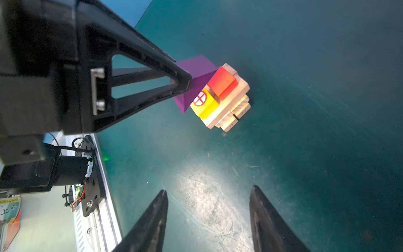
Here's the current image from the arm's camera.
I need to line up with the tower at 226,104. How far sideways (cm)? Answer in JSON. Count left as positive.
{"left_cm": -3.4}
What move do the gripper fingers need, in their own frame, to reach the yellow cube at 205,104 (cm)? Answer in JSON. Use signs: + is left and down and forward.
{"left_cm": -0.5, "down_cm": -1.9, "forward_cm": 10.4}
how much further does the gripper need to advance to be level with the tower at 226,104
(in cm) Answer in JSON.
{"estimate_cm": 11.0}
